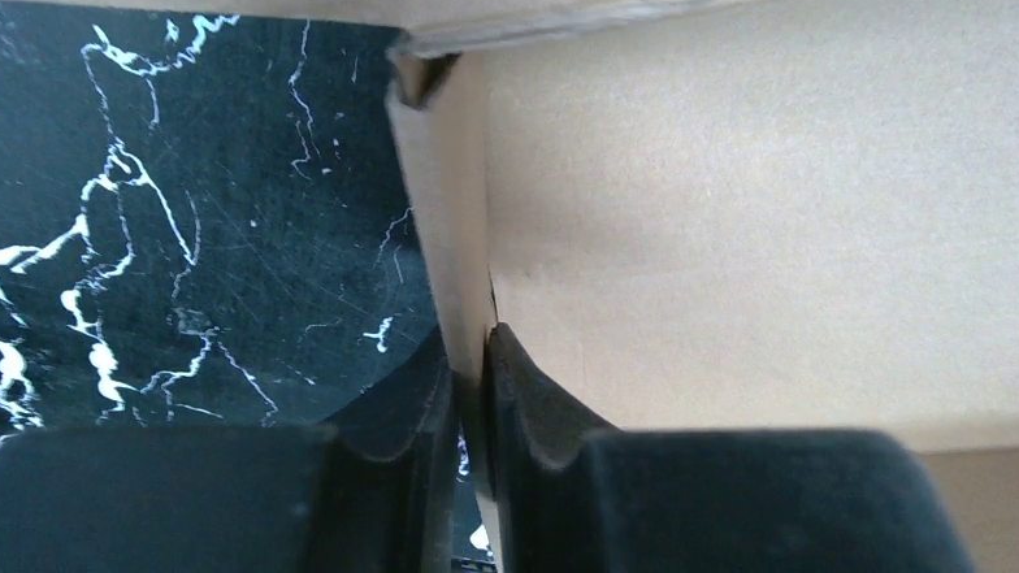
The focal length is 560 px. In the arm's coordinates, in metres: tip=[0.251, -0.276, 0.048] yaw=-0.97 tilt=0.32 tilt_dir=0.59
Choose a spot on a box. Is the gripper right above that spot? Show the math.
Box: at (720, 140)
Spot straight below the gripper: (474, 277)
Gap right in the image: about 0.064 m
Gap up in the image: about 0.045 m
Image right, in the arm's axes = (cos(yaw), sin(yaw)) = (cos(-0.97), sin(-0.97)) = (0.565, -0.825)
Image up, in the arm's axes = (-sin(yaw), cos(yaw)) = (0.825, 0.565)
Move = gap right * image right + gap up * image up = 0.064 * (0.565, -0.825) + 0.045 * (0.825, 0.565) = (0.073, -0.027) m
New position = tip + move = (0.251, -0.276) + (0.073, -0.027) = (0.324, -0.303) m
Length of the move = sqrt(0.073^2 + (-0.027)^2) = 0.078 m
Lined up (within 0.02 m)? 0.078 >= 0.02, so no
